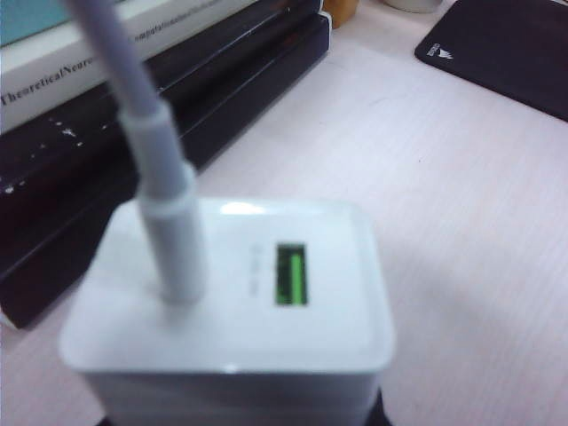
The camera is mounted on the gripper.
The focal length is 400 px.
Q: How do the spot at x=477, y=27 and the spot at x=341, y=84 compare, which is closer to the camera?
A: the spot at x=341, y=84
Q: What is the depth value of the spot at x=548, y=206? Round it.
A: around 24 cm
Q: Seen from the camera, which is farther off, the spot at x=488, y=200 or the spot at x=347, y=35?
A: the spot at x=347, y=35
